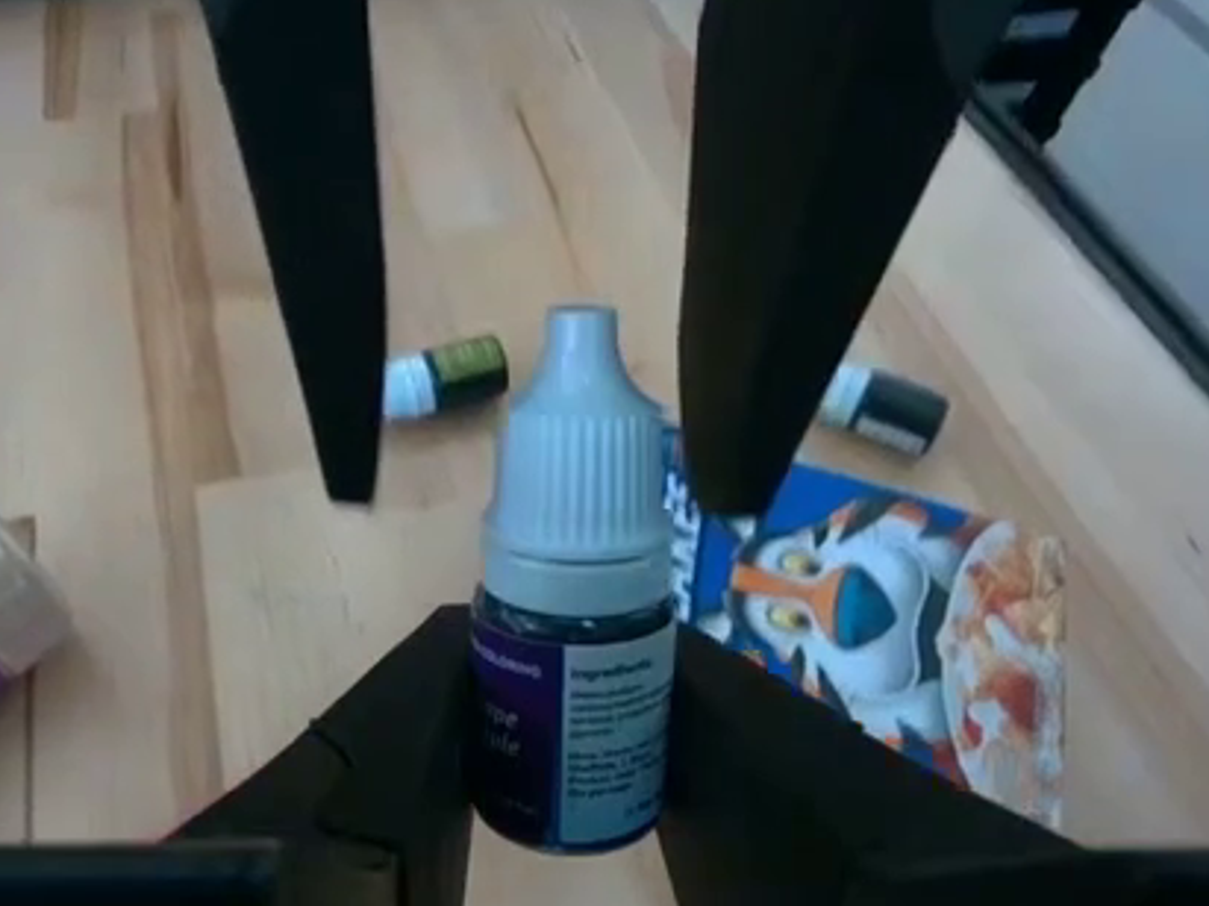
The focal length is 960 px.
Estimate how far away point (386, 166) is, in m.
0.357
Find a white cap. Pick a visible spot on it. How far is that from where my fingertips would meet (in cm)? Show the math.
Where the fingertips would meet: at (558, 648), depth ~ 11.0 cm
White cap: at (575, 530), depth ~ 7.9 cm
Forward = object depth - fingertip depth = 7.9 - 11.0 = -3.1 cm
Right of the fingertips ~ -0.1 cm
Down from the fingertips ~ -1.5 cm
Total distance = sqrt(forward**2 + right**2 + down**2) = sqrt((-3.1)**2 + (-0.1)**2 + (-1.5)**2) = 3.4 cm
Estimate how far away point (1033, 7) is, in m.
0.542
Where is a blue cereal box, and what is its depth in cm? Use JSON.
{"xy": [883, 592], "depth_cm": 21.2}
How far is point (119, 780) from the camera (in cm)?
22.4
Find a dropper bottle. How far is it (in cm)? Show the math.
Position in the image: (575, 633)
Opposite edges: (566, 851), (583, 308)
Size in the image = sqrt((583 - 566)**2 + (851 - 308)**2) = 543 px
Physical size ~ 4.8 cm
Distance = focal length * physical size / size in the image = 960 * 4.8 / 543 = 8.5 cm
